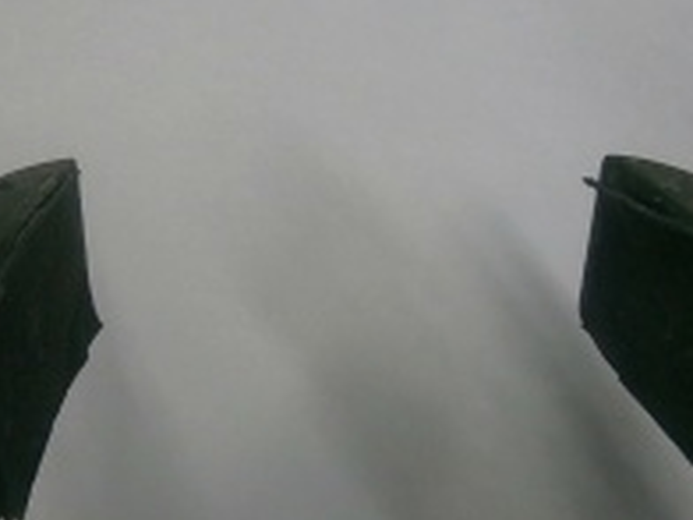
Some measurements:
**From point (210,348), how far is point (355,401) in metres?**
0.03 metres

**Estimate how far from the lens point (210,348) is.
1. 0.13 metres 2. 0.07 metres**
1

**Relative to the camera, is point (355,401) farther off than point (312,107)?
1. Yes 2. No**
2

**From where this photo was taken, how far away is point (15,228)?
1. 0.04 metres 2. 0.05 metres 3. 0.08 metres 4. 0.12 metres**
3

